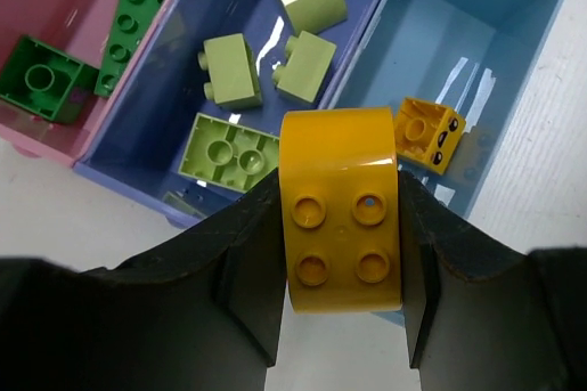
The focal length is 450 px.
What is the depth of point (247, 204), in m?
0.11
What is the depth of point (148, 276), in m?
0.06
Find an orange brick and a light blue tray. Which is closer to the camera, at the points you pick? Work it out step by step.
Orange brick: pixel (340, 212), depth ≈ 12.0 cm
Light blue tray: pixel (494, 21), depth ≈ 26.0 cm
Comparison: 12.0 < 26.0
Closer to the camera: orange brick
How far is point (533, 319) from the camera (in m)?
0.04
